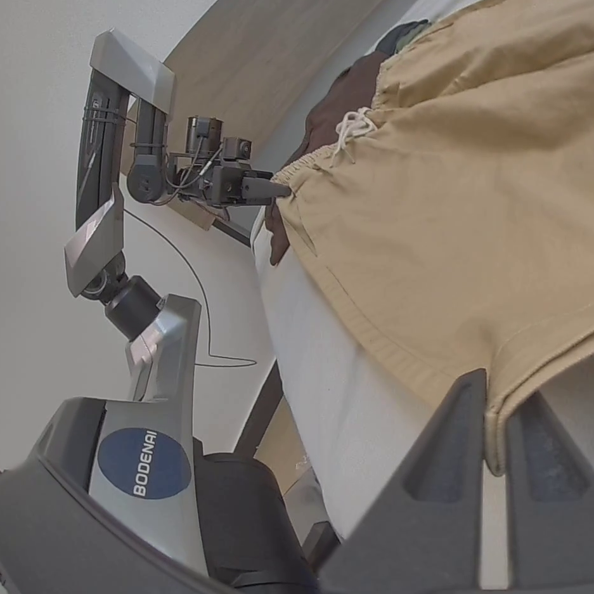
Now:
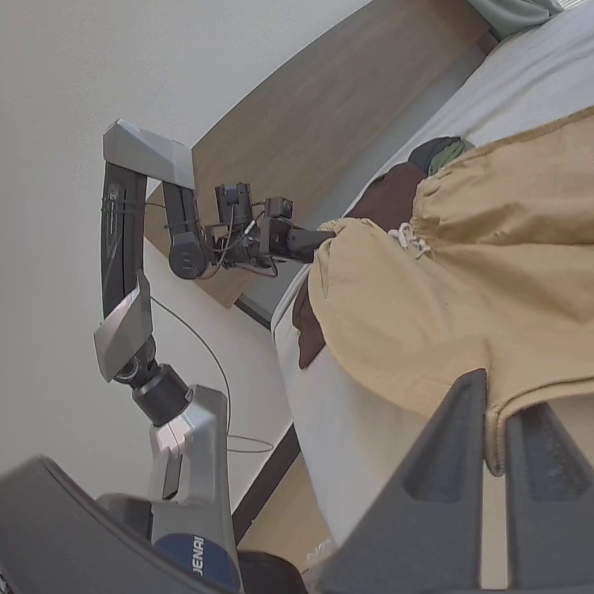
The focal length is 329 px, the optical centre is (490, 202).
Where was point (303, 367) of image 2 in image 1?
[274, 264]
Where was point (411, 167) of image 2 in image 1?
[376, 54]
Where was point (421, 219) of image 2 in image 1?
[382, 92]
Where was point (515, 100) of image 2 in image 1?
out of view
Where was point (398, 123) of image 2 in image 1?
[368, 26]
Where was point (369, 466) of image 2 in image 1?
[324, 336]
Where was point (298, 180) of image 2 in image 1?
[266, 91]
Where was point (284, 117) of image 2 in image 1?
[248, 28]
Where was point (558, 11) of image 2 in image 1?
out of view
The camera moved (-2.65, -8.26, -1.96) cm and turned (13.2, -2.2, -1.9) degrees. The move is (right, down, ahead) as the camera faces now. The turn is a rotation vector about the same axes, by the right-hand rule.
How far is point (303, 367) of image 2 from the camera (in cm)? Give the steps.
Same point in image 1: (274, 264)
Lens distortion: too large to triangulate
Depth ~ 47.4 cm
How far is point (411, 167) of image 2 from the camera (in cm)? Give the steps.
Same point in image 1: (376, 54)
Lens distortion: too large to triangulate
Depth ~ 67.7 cm
